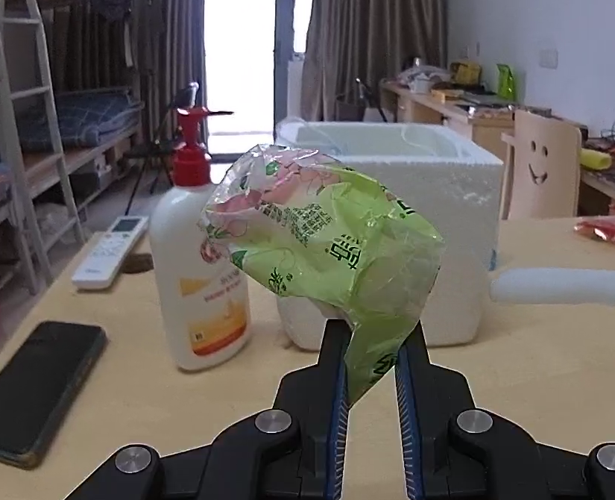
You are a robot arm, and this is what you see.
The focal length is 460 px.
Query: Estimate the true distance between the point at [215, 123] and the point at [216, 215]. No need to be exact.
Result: It's about 393 centimetres.
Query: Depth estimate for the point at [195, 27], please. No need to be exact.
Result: Around 336 centimetres.
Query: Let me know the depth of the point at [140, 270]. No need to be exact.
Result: Maybe 52 centimetres.
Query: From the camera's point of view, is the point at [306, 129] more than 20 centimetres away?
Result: yep
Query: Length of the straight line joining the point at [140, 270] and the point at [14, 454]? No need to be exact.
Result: Roughly 30 centimetres in a straight line.
